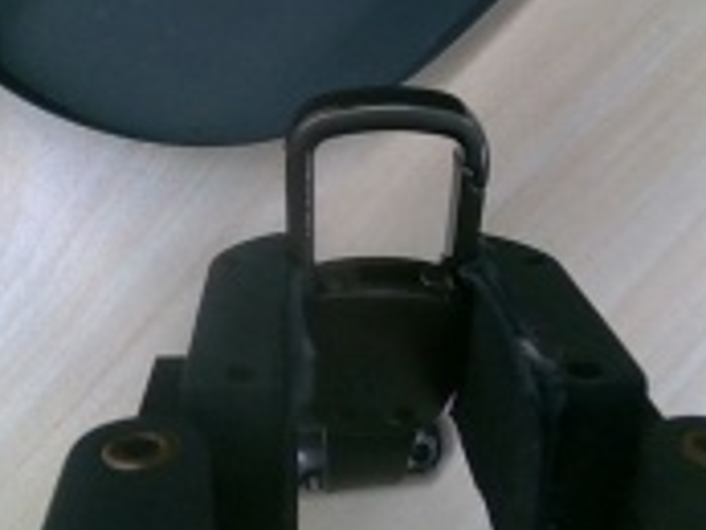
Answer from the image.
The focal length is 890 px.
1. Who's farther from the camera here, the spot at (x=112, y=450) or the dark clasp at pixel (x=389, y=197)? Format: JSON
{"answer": "dark clasp at pixel (x=389, y=197)"}
